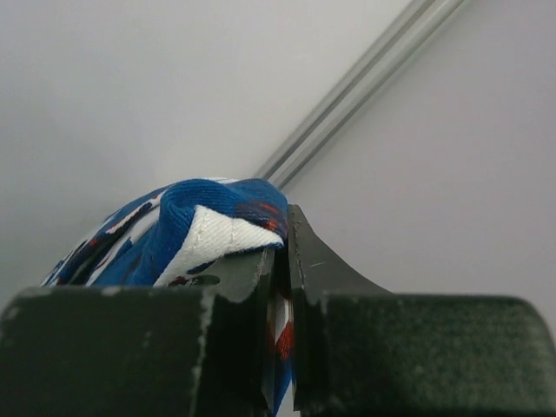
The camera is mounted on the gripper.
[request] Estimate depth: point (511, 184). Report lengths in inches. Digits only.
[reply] 12.8
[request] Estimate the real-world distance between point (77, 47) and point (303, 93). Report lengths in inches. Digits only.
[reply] 8.5
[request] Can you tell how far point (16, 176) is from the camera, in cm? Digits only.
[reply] 31.3
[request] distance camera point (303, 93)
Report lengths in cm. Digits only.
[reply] 37.5
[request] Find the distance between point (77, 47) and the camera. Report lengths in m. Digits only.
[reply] 0.273
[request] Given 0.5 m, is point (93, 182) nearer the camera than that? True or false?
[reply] True.
